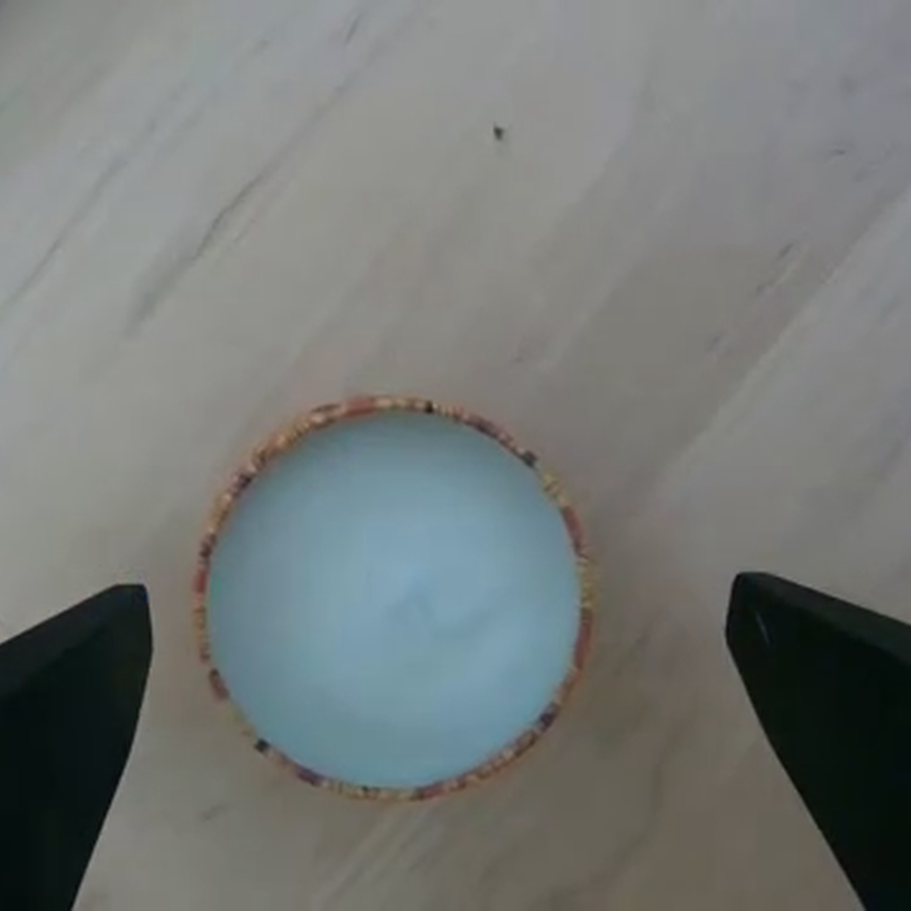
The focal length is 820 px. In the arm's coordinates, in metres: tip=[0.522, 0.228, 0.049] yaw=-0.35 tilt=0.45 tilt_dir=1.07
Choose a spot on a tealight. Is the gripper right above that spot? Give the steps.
Tealight: at (396, 595)
Where the gripper would land: (419, 599)
Gap right in the image ≈ -0.004 m
Gap up in the image ≈ 0.001 m
Image right, in the arm's axes = (cos(yaw), sin(yaw)) = (cos(-0.35), sin(-0.35)) = (0.939, -0.343)
Image up, in the arm's axes = (-sin(yaw), cos(yaw)) = (0.343, 0.939)
Move = gap right * image right + gap up * image up = -0.004 * (0.939, -0.343) + 0.001 * (0.343, 0.939) = (-0.003, 0.002) m
Target = tip + move = (0.522, 0.228) + (-0.003, 0.002) = (0.519, 0.230) m
Length of the move = sqrt((-0.003)^2 + 0.002^2) = 0.004 m
Lined up (within 0.02 m)? 0.004 < 0.02, so yes
